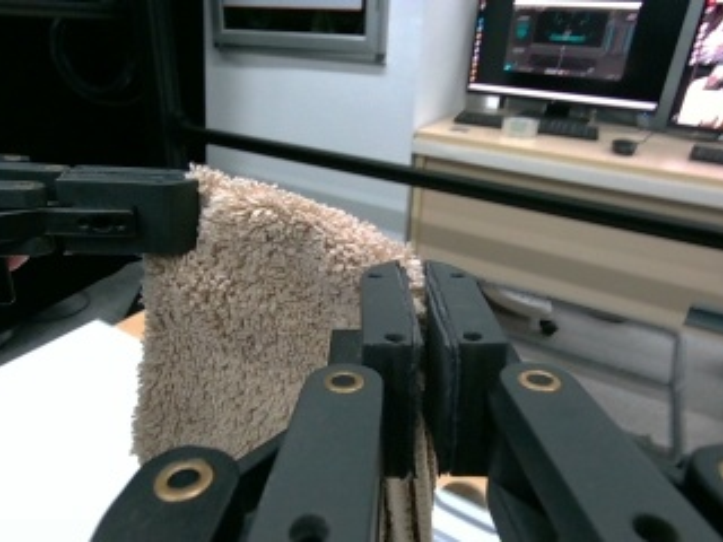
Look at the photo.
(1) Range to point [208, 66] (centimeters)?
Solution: The estimated depth of point [208, 66] from the camera is 168.6 cm.
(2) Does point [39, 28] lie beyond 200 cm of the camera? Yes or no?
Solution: No.
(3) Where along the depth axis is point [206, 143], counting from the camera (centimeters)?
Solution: The z-distance from the camera to point [206, 143] is 149.6 cm.
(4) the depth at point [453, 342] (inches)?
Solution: In this image, the depth of point [453, 342] is roughly 3.1 in.
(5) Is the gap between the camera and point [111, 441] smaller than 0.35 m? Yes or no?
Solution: No.
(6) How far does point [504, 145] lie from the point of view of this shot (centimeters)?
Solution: Looking through the camera, point [504, 145] is about 133.5 cm away.
